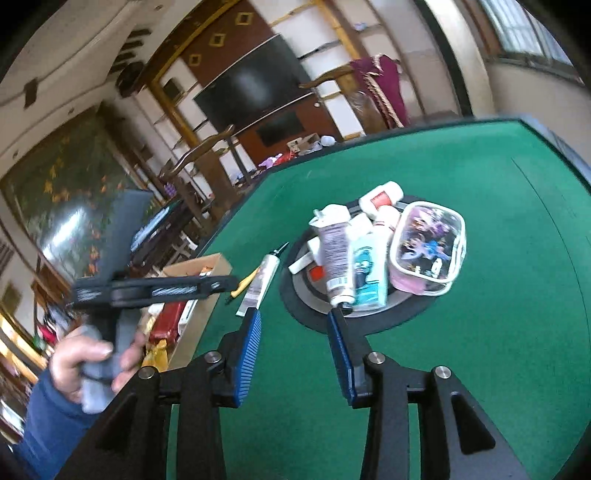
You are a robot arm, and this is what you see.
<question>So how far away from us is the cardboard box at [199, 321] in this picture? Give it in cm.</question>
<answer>about 30.6 cm</answer>
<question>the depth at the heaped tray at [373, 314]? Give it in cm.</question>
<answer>about 20.2 cm</answer>
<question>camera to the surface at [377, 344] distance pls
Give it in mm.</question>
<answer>about 180 mm</answer>
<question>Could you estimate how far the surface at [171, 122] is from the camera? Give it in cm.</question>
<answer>about 228.3 cm</answer>
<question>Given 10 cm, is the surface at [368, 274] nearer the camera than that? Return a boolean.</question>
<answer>false</answer>
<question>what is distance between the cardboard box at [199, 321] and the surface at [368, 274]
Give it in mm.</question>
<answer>about 244 mm</answer>
